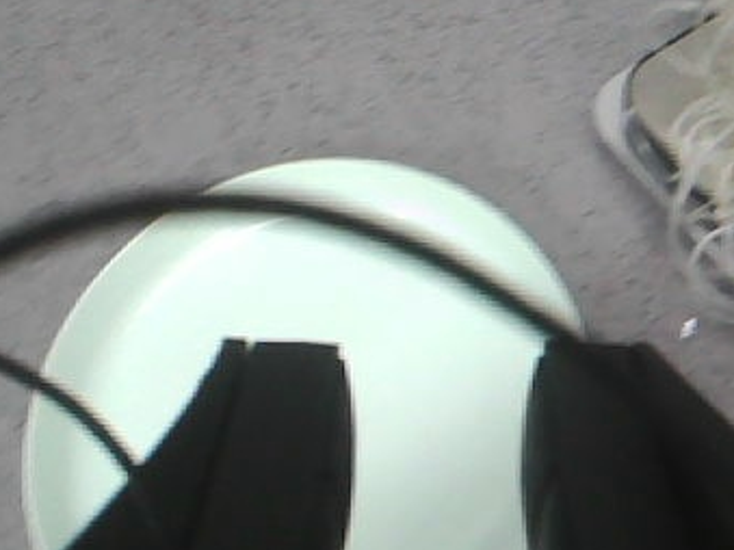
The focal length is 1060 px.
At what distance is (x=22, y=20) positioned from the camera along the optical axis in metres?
0.475

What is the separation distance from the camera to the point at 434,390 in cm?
36.0

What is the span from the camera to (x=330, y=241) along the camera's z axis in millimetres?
388

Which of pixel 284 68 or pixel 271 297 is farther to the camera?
pixel 284 68

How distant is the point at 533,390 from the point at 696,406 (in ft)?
0.060

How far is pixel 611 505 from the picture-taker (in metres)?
0.088

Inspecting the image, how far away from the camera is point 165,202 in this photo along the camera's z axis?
1.369 feet

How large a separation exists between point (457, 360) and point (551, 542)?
27.4cm

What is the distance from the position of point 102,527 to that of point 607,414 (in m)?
0.045

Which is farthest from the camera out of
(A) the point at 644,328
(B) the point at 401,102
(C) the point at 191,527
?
(B) the point at 401,102

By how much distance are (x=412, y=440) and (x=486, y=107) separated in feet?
0.442

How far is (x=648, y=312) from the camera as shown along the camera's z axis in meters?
0.359

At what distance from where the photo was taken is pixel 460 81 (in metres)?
0.417

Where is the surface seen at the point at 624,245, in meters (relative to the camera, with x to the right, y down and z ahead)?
(0.091, -0.010, 0.371)

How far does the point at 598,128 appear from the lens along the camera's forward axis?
37.3 cm

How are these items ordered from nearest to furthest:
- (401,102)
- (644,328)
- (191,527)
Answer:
1. (191,527)
2. (644,328)
3. (401,102)

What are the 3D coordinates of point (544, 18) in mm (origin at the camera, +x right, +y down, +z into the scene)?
(72, -105, 423)

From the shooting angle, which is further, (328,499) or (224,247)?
(224,247)

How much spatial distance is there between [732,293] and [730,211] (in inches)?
1.66

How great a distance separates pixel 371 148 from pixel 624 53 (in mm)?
107

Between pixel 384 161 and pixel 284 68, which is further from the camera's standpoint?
pixel 284 68

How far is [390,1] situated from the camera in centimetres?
44.3

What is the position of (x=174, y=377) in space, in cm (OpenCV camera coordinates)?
(-6.6, 3.5, 38.0)
